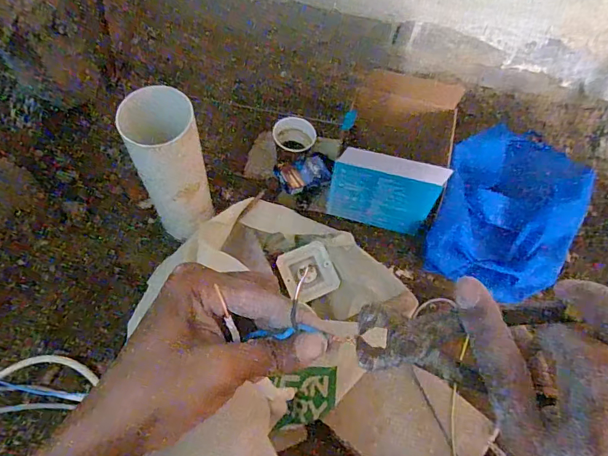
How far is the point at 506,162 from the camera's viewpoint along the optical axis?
78.6cm

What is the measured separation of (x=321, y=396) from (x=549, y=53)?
742mm

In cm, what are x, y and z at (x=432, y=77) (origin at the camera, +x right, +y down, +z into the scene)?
(26.4, -31.0, 87.9)

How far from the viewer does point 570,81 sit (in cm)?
83.9

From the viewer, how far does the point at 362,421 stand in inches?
25.36

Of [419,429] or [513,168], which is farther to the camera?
[513,168]

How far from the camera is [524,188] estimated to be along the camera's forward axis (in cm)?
76.7

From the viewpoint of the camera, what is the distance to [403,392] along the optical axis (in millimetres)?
659

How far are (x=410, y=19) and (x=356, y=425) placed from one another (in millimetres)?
723

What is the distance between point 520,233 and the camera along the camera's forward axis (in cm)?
75.1

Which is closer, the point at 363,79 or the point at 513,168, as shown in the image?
the point at 513,168

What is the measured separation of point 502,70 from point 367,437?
0.724 metres

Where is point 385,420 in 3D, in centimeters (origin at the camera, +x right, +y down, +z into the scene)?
(12.5, 29.4, 64.5)

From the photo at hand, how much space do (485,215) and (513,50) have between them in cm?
32.3

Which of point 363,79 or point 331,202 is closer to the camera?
point 331,202

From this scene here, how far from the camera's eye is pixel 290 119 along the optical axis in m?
0.757

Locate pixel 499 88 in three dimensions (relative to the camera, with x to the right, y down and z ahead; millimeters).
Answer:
(398, -283, 873)

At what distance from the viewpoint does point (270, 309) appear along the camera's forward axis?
229 mm

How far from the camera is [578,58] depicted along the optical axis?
79.9 centimetres

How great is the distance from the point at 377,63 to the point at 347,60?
62 millimetres

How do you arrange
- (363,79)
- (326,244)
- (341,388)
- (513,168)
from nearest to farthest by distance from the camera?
1. (341,388)
2. (326,244)
3. (513,168)
4. (363,79)

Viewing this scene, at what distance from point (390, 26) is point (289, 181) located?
37.0 centimetres

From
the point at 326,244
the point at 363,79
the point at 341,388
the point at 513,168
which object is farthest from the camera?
the point at 363,79
